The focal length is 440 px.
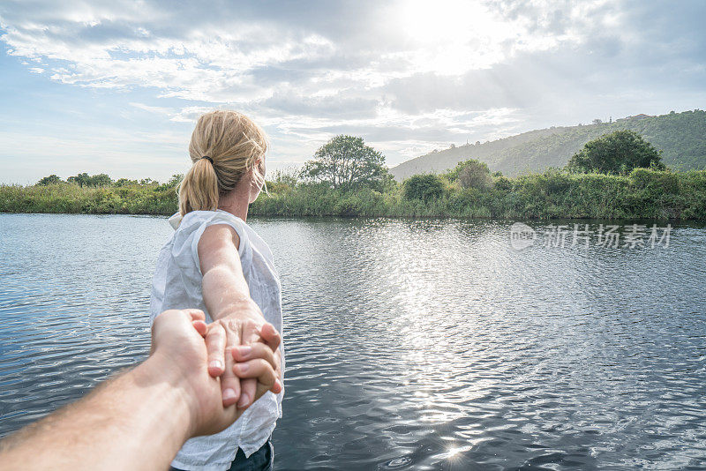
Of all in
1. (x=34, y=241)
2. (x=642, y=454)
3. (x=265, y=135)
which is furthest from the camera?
(x=34, y=241)

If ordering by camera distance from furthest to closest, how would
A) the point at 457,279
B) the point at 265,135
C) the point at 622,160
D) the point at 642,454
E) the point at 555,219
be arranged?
the point at 622,160 > the point at 555,219 > the point at 457,279 > the point at 642,454 > the point at 265,135

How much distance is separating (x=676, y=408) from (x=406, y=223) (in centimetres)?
3907

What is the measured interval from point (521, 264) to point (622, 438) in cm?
1454

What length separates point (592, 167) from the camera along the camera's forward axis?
214 feet

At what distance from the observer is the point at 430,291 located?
14852mm

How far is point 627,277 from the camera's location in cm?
1700

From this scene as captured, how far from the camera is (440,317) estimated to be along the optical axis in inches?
460

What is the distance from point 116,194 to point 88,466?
7193 cm

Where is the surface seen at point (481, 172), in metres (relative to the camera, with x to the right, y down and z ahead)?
(17.20, -8.45, 58.38)

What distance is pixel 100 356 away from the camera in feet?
27.7

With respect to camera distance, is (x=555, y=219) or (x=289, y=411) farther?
(x=555, y=219)

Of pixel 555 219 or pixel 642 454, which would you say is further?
pixel 555 219

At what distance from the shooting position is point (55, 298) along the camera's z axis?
41.3 feet

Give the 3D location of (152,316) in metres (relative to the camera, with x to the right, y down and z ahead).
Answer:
(-1.08, 0.43, 2.35)

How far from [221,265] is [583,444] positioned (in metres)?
5.88

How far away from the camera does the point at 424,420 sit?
6242 millimetres

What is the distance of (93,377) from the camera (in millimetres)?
7461

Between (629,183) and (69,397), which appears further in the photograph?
(629,183)

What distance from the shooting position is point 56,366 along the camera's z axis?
25.9 ft

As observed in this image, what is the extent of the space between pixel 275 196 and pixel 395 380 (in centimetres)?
5246

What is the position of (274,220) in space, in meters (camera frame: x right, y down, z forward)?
(-8.92, -1.66, 49.75)

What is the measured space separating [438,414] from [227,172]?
5498mm
